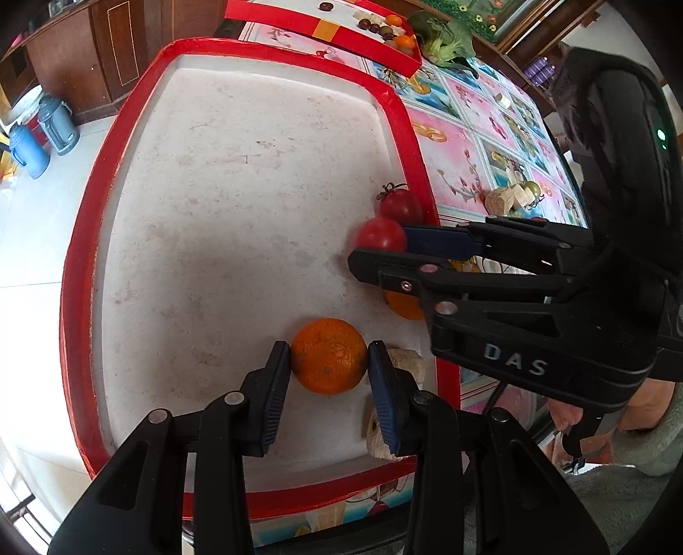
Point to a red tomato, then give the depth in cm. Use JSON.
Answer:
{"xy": [379, 234], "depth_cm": 13.5}

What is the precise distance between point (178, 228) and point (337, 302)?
0.097 metres

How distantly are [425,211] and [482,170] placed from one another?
163mm

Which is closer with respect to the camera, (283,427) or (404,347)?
(283,427)

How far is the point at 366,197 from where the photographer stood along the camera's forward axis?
0.176 meters

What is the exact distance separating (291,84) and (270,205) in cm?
12.8

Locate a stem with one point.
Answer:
(388, 190)

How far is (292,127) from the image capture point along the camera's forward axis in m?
0.166

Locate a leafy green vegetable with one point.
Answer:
(448, 38)

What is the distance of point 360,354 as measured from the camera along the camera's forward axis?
0.364 ft

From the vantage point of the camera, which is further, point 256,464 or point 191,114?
point 191,114

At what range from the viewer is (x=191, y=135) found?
13.5 centimetres

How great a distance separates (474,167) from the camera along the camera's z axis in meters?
0.245

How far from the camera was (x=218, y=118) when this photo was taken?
14.4 centimetres

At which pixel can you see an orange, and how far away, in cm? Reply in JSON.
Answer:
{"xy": [328, 356], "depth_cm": 10.6}

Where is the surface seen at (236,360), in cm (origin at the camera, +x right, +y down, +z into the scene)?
(-4.5, 3.9, 12.0)

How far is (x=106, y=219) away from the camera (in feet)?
0.328

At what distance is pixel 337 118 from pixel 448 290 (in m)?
0.173

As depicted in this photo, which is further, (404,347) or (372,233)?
(404,347)

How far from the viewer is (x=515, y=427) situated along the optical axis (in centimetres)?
5.3

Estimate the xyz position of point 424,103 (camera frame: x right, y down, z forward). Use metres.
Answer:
(0.116, -0.213, 0.249)
